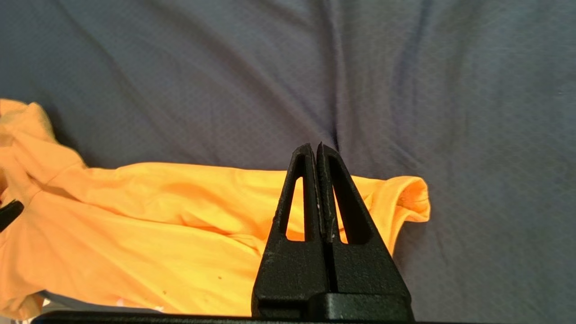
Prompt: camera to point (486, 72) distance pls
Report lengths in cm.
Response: 25.8

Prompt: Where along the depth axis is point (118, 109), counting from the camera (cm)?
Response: 36.1

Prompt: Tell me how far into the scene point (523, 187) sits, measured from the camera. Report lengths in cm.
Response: 24.3

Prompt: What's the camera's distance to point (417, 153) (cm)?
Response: 26.6

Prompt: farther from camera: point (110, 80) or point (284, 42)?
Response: point (110, 80)

